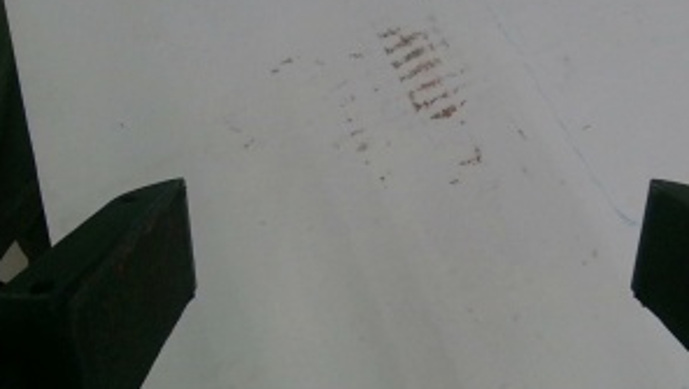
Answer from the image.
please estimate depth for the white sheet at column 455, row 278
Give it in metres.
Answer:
~0.275 metres.
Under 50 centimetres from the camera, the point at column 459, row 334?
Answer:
Yes.
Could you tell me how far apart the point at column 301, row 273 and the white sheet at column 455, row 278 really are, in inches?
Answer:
~3.3 inches.
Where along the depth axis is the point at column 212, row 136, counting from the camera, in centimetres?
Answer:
~30.7 centimetres.
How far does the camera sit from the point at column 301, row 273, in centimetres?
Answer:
~28.0 centimetres.
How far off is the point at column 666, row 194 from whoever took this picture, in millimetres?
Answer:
~87 millimetres.
